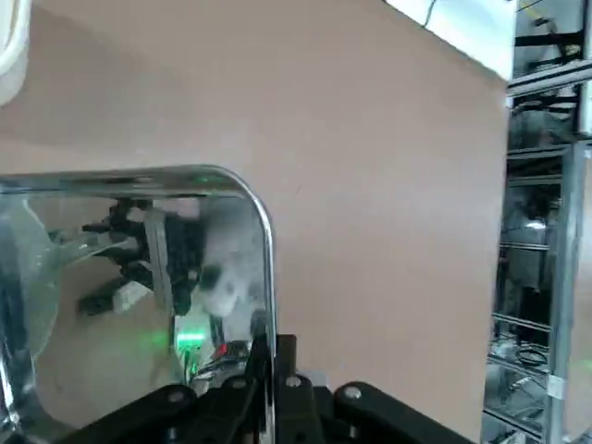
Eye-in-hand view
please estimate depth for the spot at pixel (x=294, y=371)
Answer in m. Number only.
0.118
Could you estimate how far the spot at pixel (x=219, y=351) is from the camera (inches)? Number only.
7.7
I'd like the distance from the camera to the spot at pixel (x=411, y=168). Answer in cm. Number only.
73.1
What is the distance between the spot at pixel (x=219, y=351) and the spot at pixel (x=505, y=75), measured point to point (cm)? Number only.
102.8
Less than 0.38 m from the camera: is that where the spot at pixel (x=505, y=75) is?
No.
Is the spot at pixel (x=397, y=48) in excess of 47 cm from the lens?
Yes.
